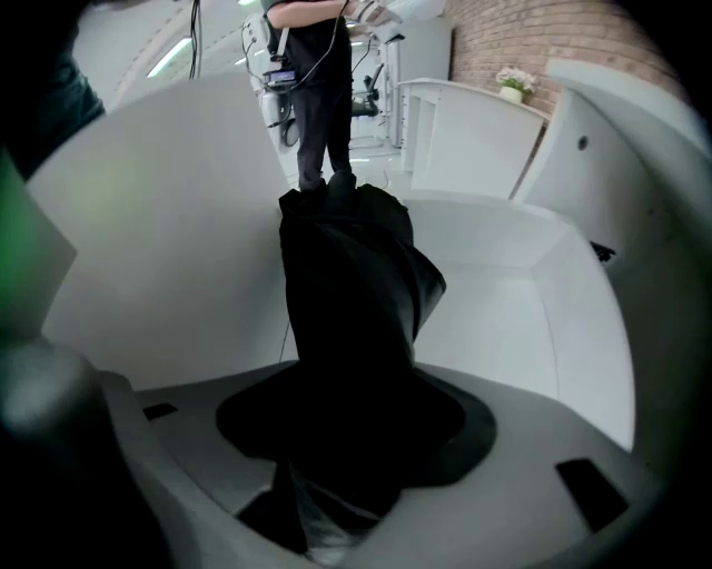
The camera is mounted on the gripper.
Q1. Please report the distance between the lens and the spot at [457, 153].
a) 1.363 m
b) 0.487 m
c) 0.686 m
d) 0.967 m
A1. b

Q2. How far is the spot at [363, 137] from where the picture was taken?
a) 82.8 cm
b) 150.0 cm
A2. b

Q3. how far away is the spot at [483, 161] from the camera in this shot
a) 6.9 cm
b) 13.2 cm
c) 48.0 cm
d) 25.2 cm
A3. c

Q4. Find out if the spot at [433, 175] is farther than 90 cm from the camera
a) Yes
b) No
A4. b

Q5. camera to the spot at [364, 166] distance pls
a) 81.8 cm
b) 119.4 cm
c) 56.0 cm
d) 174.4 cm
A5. b

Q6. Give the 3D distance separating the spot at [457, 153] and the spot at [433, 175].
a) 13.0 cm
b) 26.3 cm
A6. a

